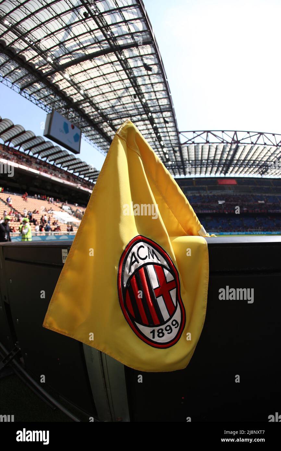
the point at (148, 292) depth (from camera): 47 cm
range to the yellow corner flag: 48 cm
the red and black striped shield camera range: 47 cm
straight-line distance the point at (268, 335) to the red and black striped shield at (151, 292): 24 cm
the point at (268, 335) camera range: 51 cm
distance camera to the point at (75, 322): 49 cm
